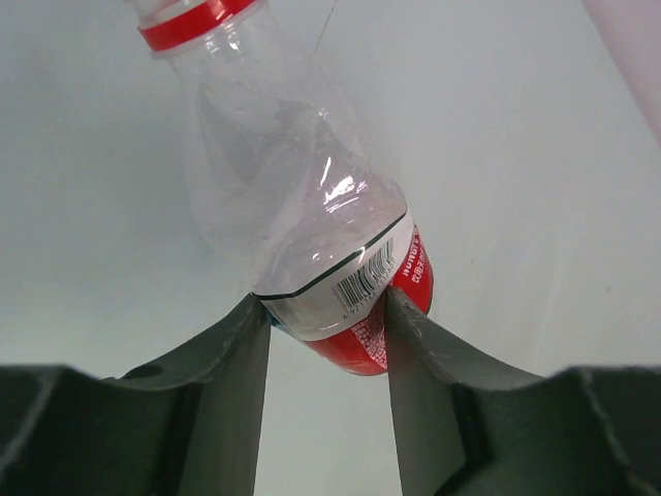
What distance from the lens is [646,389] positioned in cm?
3.4

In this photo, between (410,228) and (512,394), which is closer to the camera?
(512,394)

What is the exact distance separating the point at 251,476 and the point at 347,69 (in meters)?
0.18

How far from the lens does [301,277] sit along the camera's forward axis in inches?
4.94

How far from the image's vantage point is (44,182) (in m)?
0.14

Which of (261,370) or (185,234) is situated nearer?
(261,370)

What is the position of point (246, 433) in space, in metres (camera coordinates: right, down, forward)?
(-0.023, 0.047, 0.104)

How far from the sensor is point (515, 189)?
0.29 meters

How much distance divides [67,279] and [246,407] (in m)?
0.09

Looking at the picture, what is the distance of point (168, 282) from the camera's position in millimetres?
162

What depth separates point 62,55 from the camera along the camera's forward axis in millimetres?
136

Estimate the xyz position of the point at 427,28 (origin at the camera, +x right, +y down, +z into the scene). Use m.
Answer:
(0.053, -0.127, 0.229)

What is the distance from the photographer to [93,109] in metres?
0.14

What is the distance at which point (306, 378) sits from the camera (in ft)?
0.66

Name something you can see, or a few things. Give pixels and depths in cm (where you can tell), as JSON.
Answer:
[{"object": "red ring", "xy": [187, 23]}, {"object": "red-and-white label", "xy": [364, 284], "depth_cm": 13.1}]

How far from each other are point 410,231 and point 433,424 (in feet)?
0.26

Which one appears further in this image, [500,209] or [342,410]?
[500,209]

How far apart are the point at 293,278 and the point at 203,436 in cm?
6.2
